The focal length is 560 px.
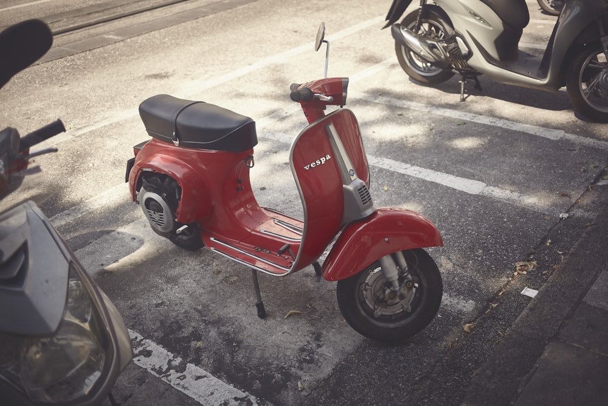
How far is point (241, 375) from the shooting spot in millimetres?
2924

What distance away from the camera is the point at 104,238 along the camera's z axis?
4188 mm

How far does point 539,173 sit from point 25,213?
12.7ft

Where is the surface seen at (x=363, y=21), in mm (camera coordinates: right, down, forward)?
(943, -2883, 8836)

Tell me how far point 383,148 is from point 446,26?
173cm

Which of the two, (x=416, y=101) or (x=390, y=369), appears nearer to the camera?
(x=390, y=369)

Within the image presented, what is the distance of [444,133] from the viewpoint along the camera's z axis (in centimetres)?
536

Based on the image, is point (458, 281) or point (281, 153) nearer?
point (458, 281)

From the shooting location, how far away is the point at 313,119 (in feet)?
9.62

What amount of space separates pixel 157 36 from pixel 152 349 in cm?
675

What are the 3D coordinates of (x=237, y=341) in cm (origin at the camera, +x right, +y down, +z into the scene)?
(-38, 79, 316)

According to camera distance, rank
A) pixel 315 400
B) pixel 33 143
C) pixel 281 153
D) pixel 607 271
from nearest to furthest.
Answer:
pixel 33 143
pixel 315 400
pixel 607 271
pixel 281 153

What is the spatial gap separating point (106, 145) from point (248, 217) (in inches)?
104

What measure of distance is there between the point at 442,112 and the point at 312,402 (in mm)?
3871

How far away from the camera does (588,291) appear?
3.23 meters

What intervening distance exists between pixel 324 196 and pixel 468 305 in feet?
3.71

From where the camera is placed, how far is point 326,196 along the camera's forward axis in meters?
2.91

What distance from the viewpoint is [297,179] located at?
286cm

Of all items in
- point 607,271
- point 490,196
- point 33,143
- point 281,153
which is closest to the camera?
point 33,143

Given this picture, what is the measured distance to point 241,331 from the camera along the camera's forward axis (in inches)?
127

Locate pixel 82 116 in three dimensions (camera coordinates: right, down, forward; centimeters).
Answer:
(-248, -97, 623)

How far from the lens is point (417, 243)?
9.26 ft

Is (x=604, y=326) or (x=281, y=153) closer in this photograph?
(x=604, y=326)
